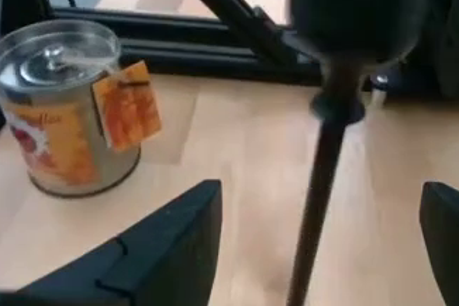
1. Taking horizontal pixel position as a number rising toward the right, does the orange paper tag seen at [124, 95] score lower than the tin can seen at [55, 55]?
no
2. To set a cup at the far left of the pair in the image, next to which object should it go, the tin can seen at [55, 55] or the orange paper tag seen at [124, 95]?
the tin can
